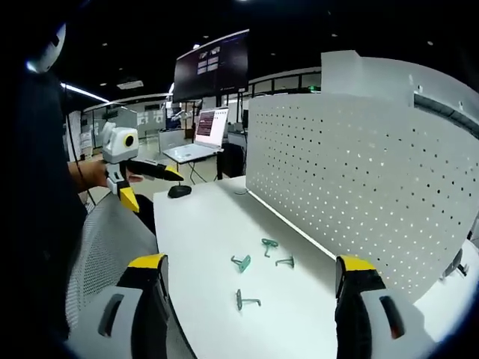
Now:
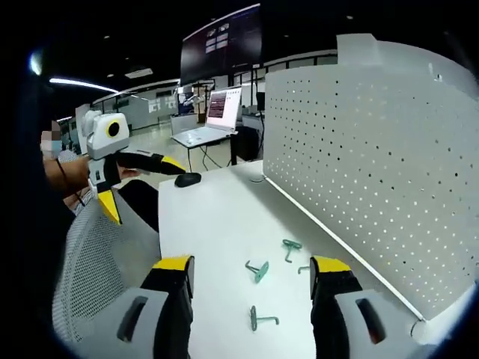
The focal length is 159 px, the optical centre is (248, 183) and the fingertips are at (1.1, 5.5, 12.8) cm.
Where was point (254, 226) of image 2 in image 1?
[237, 230]
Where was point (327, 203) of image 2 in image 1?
[306, 213]
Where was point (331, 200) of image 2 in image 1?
[309, 210]
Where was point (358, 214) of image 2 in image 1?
[332, 221]
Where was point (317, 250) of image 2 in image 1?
[293, 248]
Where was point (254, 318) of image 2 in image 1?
[239, 299]
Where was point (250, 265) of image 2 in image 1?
[235, 259]
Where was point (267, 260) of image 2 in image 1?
[249, 255]
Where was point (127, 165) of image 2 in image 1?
[135, 171]
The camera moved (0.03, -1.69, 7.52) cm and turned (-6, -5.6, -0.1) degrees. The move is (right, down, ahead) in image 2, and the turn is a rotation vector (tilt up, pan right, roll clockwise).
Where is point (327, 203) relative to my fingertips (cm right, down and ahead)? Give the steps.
Same point in image 1: (306, 213)
Lens distortion: too large to triangulate
Estimated depth ≈ 33.3 cm
Right of the camera ≈ 18.1 cm
Down from the camera ≈ 4.7 cm
From the fingertips = (right, down, depth) - fingertips = (18.1, 4.7, 33.3) - (1.1, 5.5, 12.8) = (17.0, -0.8, 20.5) cm
If I closed now, would that point be between the fingertips? no
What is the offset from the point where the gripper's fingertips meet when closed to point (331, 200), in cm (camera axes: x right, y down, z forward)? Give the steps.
Same point in image 1: (309, 210)
Lens distortion: too large to triangulate
Estimated depth ≈ 32.0 cm
Right of the camera ≈ 18.4 cm
Down from the camera ≈ 3.7 cm
From the fingertips = (right, down, depth) - fingertips = (18.4, 3.7, 32.0) - (1.1, 5.5, 12.8) = (17.3, -1.8, 19.2) cm
If I closed now, would that point be between the fingertips? no
